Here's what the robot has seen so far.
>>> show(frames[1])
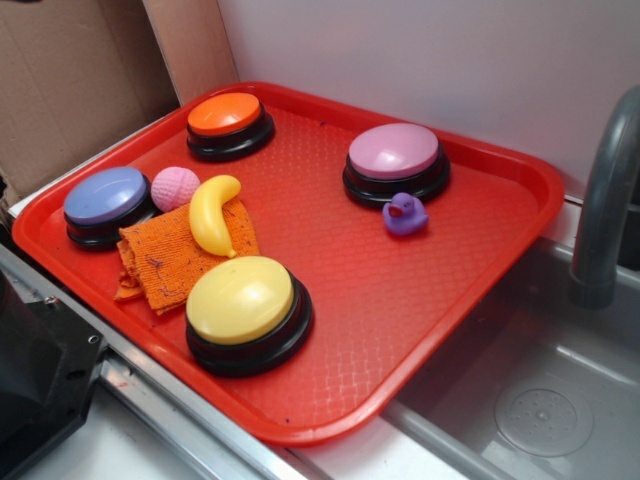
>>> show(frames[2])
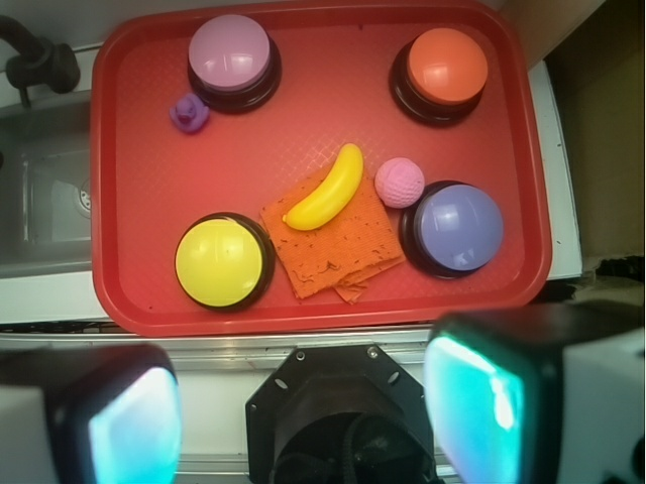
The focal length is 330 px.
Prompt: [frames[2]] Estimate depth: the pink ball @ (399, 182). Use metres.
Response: 0.271 m

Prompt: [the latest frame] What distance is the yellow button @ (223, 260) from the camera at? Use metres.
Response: 0.261 m

